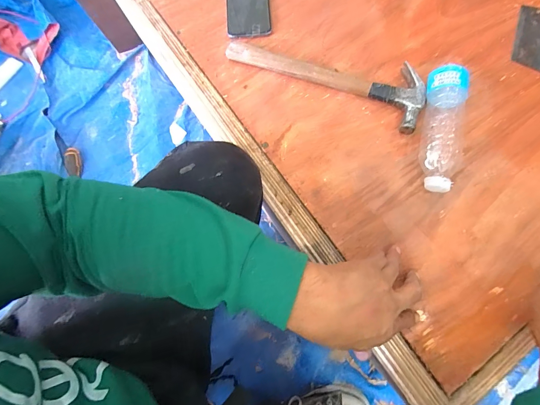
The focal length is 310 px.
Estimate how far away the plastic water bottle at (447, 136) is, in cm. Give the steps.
Endpoints: (450, 63), (434, 193)
True size ≈ 18.3 cm
Size in the image = √((450 - 434)² + (193 - 63)²) = 131 px
Depth = focal length · true size / size in the image = 310 · 18.3 / 131 = 43.3 cm
